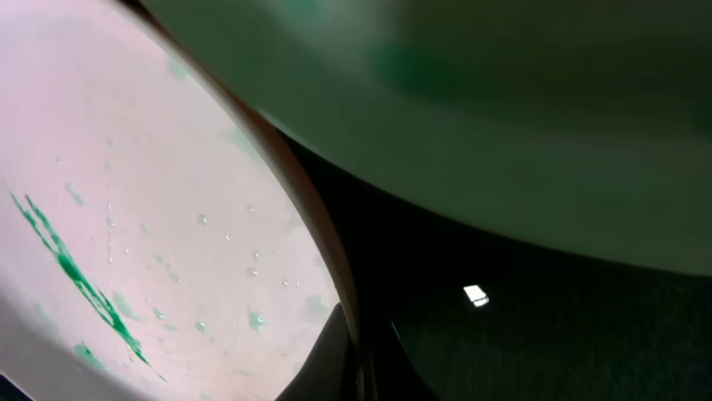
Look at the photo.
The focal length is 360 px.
The Euclidean distance from the tray floor at (534, 333) to the smeared plate at (135, 223) measures 12 cm.
The image puts point (466, 208) at a depth of 8 cm.
Point (108, 353) has a depth from the camera of 16 cm.
Going straight from point (108, 353) to point (61, 246) covers 6 cm.
From the viewpoint of this photo, the tray floor at (534, 333) is 9 cm away.
Point (466, 208) and point (149, 135) sit about 9 cm from each other.
The distance between the camera and the smeared plate at (135, 223) comes out to 12 cm.
The camera is separated from point (90, 52) by 9 cm.
